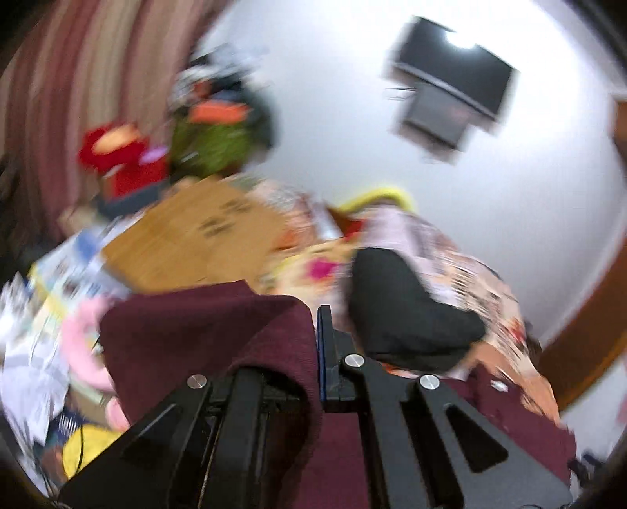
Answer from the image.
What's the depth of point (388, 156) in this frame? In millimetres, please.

1331 millimetres

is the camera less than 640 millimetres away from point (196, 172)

no

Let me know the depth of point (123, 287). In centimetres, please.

36.8 centimetres

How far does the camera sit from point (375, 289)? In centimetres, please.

38.2 centimetres

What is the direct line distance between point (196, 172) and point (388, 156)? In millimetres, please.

1158 millimetres

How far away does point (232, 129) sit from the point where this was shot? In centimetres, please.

118.0 centimetres

